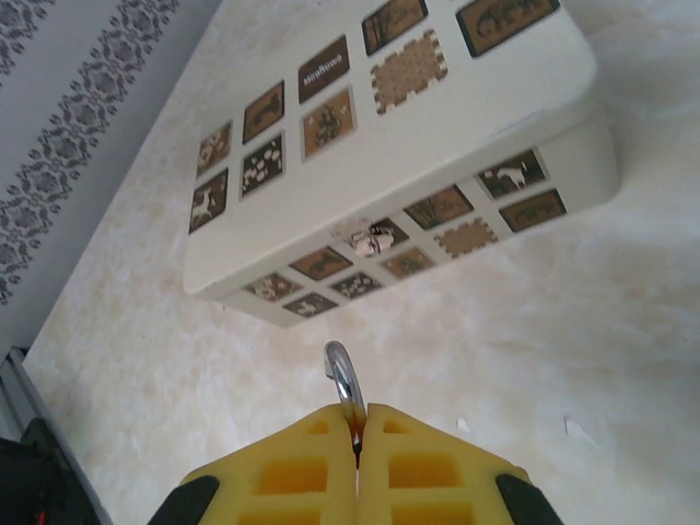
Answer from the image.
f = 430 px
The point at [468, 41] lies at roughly 19.8cm from the camera.
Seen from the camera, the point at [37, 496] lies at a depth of 39.6cm.
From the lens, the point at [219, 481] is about 6.3cm away.
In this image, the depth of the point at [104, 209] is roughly 69.7cm.
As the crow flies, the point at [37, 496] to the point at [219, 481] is 46.6cm.
